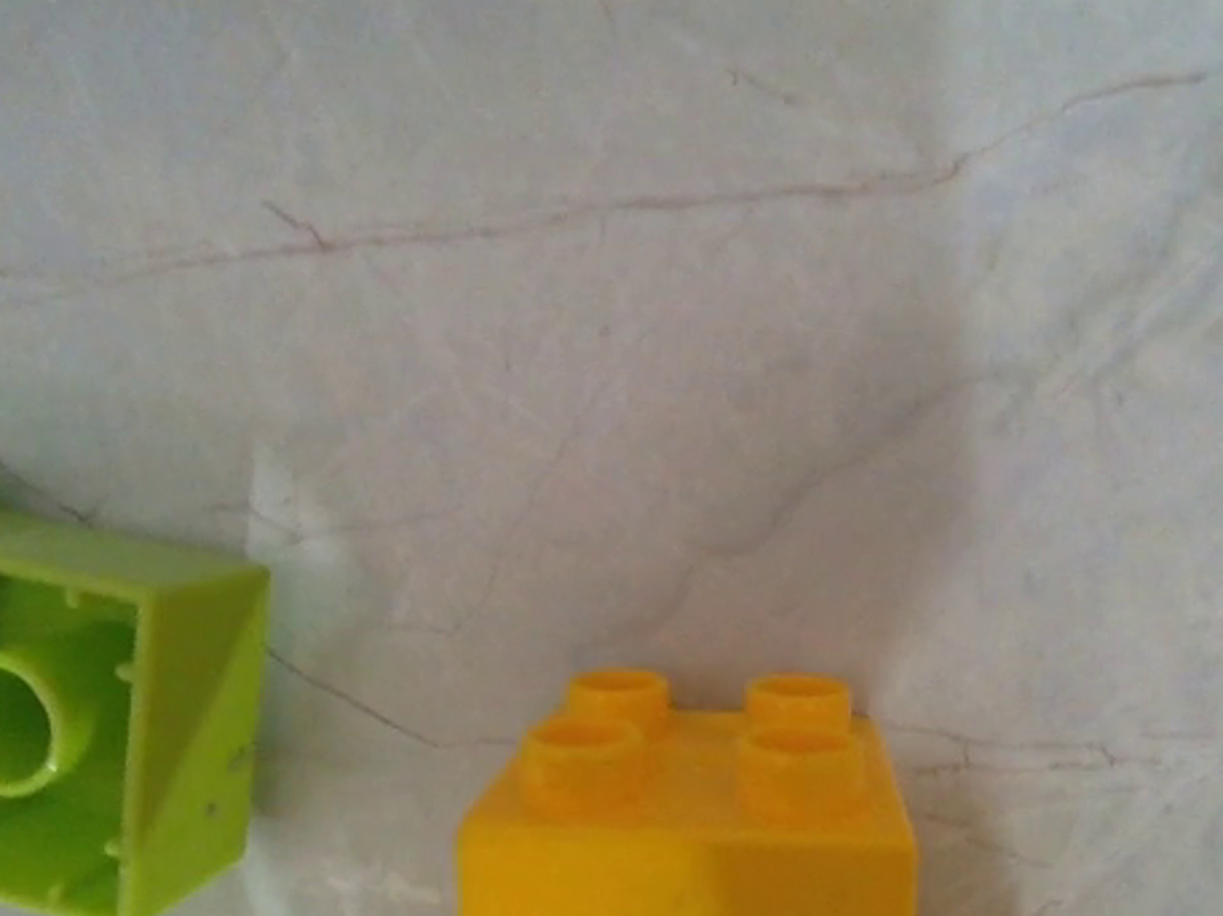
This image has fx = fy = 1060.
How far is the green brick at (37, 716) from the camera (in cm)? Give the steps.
Physical size ≈ 3.5 cm
Edges: (20, 902), (55, 524)
Size in the image = √((55 - 20)² + (902 - 524)²) = 380 px
Depth = focal length · physical size / size in the image = 1060 · 3.5 / 380 = 9.8 cm
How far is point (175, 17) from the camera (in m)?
0.102
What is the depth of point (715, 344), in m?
0.098
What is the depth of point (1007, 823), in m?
0.100
